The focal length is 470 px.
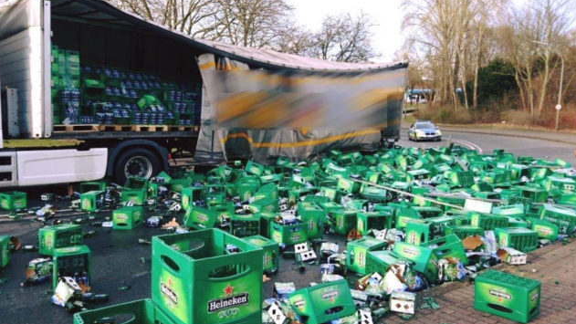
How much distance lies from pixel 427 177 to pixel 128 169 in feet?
25.7

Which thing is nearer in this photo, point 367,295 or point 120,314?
point 120,314

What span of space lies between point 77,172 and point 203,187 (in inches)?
108

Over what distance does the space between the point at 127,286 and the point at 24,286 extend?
112cm

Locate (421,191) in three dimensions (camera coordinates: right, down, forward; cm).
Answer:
(275, 61, 990)

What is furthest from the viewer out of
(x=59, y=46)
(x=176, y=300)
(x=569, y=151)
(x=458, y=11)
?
(x=458, y=11)

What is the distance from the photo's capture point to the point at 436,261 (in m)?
5.62

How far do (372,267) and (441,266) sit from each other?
2.60 ft

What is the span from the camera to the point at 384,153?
16.9 m

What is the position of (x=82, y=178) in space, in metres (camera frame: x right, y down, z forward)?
(-4.47, 0.36, 9.98)

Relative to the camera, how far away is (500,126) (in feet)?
156

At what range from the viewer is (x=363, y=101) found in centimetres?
1672

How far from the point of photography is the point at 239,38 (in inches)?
1172

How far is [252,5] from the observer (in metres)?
29.5

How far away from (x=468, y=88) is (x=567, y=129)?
14.6m

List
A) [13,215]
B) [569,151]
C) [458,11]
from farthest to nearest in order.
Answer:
[458,11], [569,151], [13,215]

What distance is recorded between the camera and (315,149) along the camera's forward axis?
15266 millimetres

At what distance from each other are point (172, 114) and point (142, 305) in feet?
31.6

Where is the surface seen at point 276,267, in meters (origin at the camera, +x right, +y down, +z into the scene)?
(-0.15, 1.31, 5.80)

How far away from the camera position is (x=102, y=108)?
10815mm

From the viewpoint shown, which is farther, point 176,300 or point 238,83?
point 238,83

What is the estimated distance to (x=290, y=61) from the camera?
48.5 feet

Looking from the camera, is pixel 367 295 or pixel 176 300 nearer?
pixel 176 300
